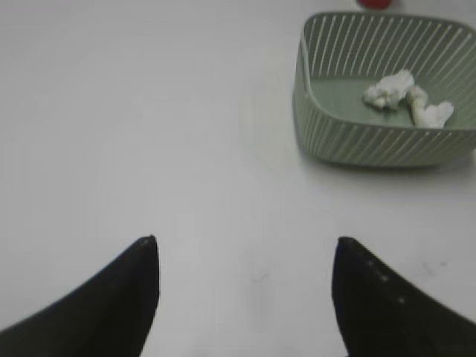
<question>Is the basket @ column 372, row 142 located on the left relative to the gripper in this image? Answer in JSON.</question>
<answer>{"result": false}</answer>
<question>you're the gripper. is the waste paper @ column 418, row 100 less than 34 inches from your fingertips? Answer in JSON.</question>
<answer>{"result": true}</answer>
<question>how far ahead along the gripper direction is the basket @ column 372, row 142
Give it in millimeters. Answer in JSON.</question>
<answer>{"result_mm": 229}</answer>
